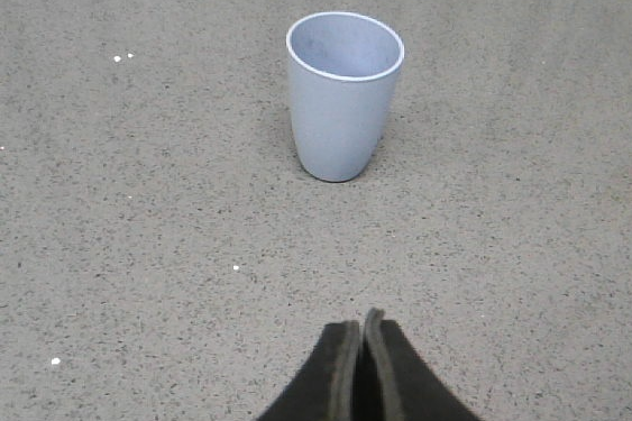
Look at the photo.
Not the length, the width: how wide is the cup at column 345, row 55?
(1) 7 centimeters
(2) 14 centimeters
-> 1
